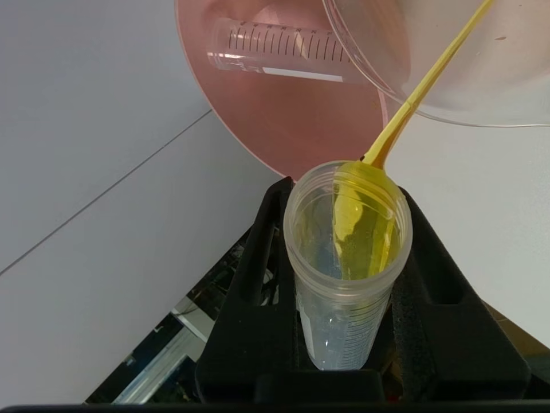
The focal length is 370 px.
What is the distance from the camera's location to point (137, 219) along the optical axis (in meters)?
0.455

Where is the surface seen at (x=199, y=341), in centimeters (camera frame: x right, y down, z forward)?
(-53.4, 96.0, 269.0)

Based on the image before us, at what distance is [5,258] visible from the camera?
1.088 feet

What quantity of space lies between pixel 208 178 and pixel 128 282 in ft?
0.590

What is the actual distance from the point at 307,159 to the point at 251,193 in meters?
0.447

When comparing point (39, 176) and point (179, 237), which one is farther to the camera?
point (179, 237)

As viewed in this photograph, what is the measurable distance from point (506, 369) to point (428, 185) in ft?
0.822

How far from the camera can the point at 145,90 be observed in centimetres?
33.6

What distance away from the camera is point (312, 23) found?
238 millimetres

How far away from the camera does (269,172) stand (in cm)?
71.6

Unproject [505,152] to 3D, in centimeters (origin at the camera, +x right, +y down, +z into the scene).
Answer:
(14.7, -3.5, 22.3)

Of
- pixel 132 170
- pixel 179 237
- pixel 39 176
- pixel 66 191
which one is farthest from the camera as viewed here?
pixel 179 237

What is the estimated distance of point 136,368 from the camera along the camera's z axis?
8.495ft

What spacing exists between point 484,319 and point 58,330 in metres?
0.510

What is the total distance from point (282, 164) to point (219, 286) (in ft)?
8.724

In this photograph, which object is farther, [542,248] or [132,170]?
[132,170]

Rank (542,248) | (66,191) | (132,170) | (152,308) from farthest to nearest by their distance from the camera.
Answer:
(152,308) → (132,170) → (66,191) → (542,248)

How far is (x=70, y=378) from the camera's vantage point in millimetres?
559

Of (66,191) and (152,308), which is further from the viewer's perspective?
(152,308)

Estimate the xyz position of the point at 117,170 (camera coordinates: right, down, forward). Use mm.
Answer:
(-153, -35, 373)

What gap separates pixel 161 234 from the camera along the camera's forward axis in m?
0.523

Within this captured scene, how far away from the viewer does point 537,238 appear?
0.251 metres

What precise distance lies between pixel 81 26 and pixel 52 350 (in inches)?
15.60
